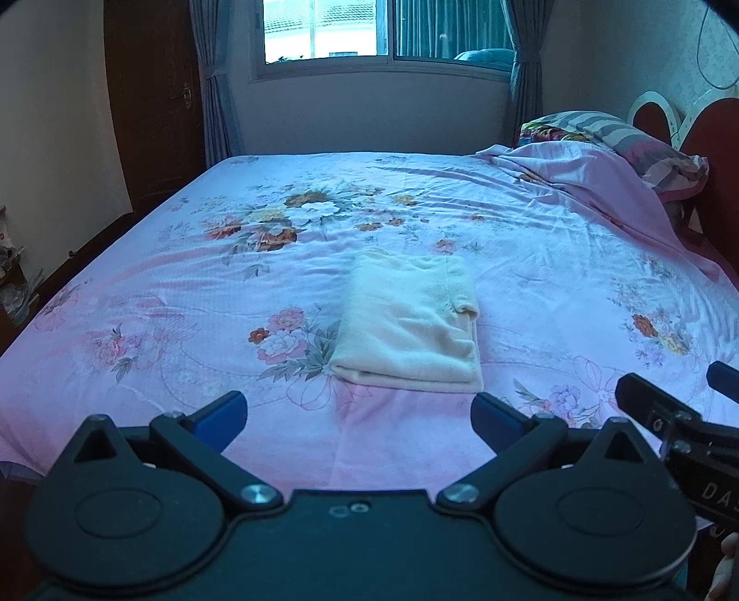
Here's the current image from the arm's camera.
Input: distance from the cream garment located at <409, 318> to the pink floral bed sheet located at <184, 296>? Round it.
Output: From the cream garment located at <409, 318> to the pink floral bed sheet located at <184, 296> it is 41 centimetres.
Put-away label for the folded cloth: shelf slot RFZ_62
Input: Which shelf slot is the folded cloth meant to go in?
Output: Shelf slot RFZ_62
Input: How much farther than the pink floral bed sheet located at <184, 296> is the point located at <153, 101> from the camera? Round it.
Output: The difference in camera distance, the point located at <153, 101> minus the pink floral bed sheet located at <184, 296>, is 123 centimetres.
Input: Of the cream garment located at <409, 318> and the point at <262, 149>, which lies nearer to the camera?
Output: Comparing the cream garment located at <409, 318> with the point at <262, 149>, the nearer to the camera is the cream garment located at <409, 318>.
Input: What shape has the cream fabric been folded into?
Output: It is folded into a roughly rectangular shape.
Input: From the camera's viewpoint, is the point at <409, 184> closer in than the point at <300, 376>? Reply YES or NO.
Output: NO
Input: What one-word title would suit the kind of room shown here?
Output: Bedroom
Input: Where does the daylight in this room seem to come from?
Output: It comes through the window at the back of the room.
